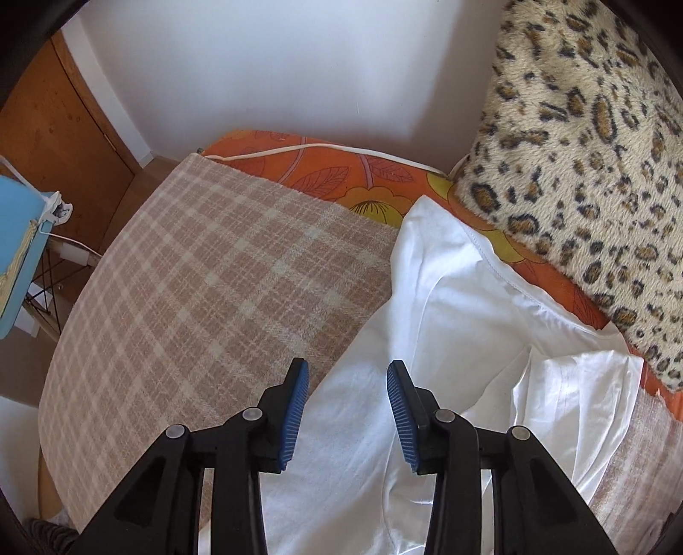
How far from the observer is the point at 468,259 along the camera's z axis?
0.157 m

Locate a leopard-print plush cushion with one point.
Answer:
[598, 150]

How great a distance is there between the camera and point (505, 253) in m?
0.175

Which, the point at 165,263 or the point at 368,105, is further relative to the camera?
the point at 368,105

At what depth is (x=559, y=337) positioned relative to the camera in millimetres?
141

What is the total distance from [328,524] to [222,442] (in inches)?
3.64

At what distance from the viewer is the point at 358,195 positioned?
0.214 meters

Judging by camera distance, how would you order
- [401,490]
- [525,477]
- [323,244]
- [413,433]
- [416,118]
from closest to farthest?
[525,477] < [413,433] < [401,490] < [323,244] < [416,118]

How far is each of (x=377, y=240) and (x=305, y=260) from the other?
53 mm

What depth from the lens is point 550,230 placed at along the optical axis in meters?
0.148

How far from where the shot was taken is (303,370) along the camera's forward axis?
0.110 m

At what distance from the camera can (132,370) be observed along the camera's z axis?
0.534 feet

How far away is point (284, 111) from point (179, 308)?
0.354 m

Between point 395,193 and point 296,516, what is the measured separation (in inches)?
9.46

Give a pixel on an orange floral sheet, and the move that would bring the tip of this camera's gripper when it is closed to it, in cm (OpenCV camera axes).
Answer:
(342, 171), offset (-0.4, -15.5, 9.9)

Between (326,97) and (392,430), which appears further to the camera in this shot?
(326,97)

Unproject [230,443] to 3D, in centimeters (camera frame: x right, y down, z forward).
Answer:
(-3.2, 4.1, 6.3)

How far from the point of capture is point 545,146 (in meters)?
0.119

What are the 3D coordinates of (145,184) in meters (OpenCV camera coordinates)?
(-0.893, -0.513, 0.864)
